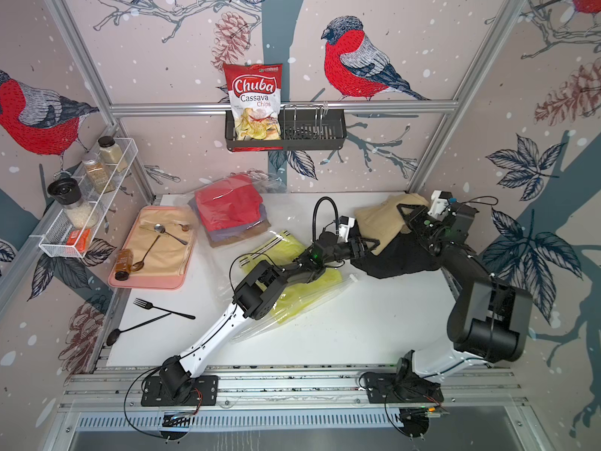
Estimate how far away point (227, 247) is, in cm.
105.4
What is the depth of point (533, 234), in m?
0.706
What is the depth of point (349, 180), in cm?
123.3
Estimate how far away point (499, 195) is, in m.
0.657
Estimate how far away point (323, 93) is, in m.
0.951
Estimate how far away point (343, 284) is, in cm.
91.0
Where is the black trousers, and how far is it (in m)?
(403, 255), 0.956 m
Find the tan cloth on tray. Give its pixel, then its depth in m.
(162, 239), 1.078 m
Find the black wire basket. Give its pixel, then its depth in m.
(304, 127), 1.094 m
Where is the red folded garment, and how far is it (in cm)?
(232, 201), 107.6 cm
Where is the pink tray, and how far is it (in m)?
(157, 253), 1.033 m
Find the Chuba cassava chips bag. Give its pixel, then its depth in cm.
(255, 100), 83.8 cm
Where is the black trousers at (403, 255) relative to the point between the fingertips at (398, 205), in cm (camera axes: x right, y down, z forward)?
4.8, 17.2, 6.4
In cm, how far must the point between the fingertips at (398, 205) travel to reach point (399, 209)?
2.5
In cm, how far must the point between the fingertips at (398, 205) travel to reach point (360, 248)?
19.1
